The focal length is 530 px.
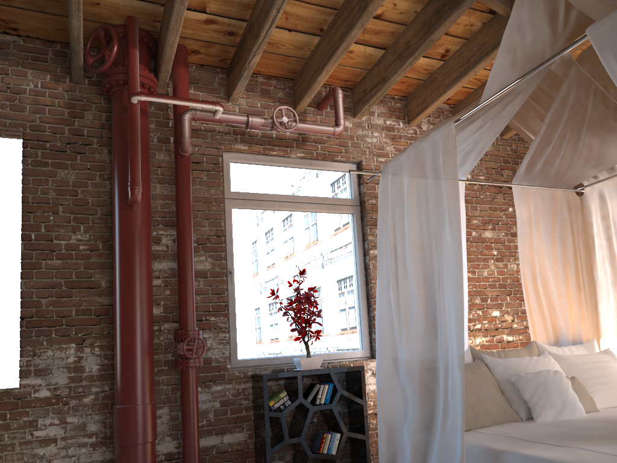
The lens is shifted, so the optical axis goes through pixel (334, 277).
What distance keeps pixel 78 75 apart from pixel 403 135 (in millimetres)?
2829

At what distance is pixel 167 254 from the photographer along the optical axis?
404 centimetres

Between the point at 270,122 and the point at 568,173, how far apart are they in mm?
2270

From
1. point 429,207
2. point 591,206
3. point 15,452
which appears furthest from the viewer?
point 591,206

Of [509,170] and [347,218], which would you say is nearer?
[347,218]

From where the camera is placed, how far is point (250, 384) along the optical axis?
4159 mm

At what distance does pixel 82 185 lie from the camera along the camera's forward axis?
3.86 metres

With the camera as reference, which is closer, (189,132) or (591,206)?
(189,132)

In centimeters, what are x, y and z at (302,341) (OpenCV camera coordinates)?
(-27, 54, 449)

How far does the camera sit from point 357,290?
15.7 feet

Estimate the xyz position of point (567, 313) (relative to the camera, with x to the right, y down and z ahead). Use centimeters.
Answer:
(171, 27, 391)

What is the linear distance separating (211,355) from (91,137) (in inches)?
72.9

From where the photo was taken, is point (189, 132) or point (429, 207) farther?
point (189, 132)

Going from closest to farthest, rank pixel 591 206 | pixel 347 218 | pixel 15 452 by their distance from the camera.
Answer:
pixel 15 452 < pixel 591 206 < pixel 347 218

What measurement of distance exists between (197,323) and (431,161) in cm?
221

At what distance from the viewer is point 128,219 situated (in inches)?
144

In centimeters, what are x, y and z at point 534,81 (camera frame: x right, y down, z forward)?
(119, -118, 319)

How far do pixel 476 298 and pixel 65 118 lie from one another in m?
3.87

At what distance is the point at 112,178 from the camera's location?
12.4 ft

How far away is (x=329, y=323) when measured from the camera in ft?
15.1

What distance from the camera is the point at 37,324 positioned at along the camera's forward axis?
361 centimetres

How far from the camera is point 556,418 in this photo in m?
3.08

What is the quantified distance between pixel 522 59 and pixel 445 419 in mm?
1907
